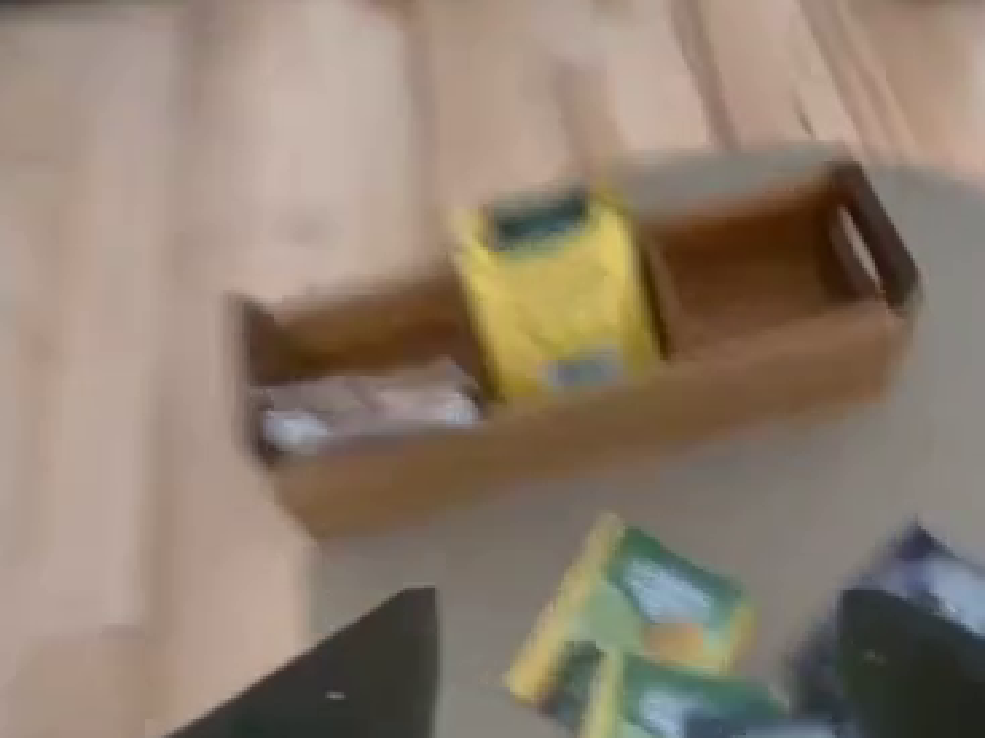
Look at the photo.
(1) How far forward until the jaws are level with the yellow tea sachet? Roughly is fine.
Solution: About 0.24 m along the axis.
(2) Is the yellow tea sachet further left than the gripper is? Yes or no?
Solution: yes
